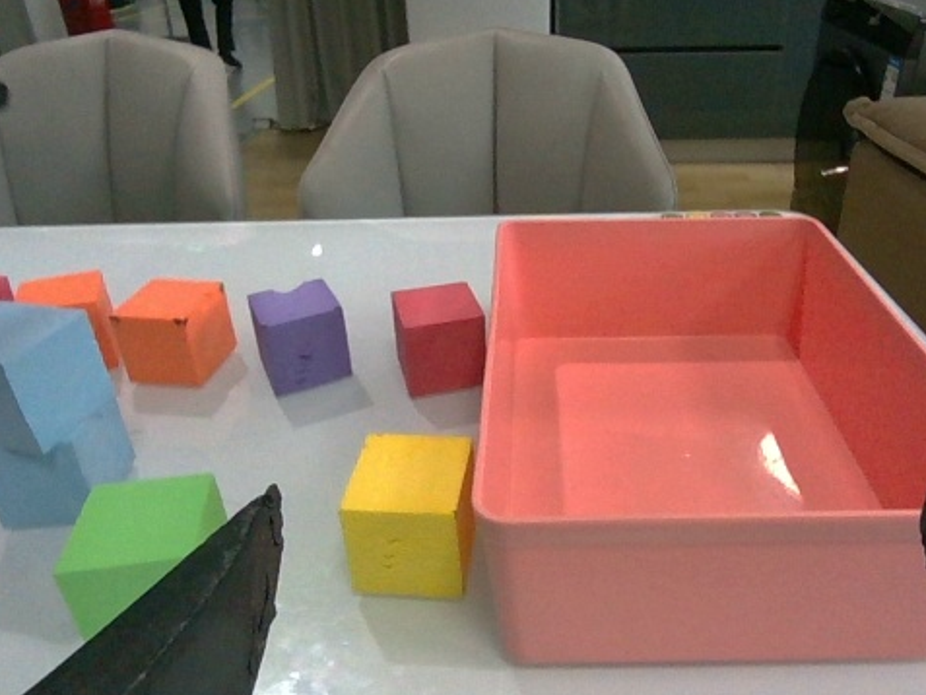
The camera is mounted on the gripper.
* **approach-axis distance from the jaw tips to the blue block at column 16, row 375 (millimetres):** 253
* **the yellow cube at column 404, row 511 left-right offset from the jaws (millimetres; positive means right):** -59
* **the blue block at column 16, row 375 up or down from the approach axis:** down
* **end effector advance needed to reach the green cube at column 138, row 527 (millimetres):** 202
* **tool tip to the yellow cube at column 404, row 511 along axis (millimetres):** 209
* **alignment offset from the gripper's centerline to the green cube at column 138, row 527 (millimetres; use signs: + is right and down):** (-189, 202)
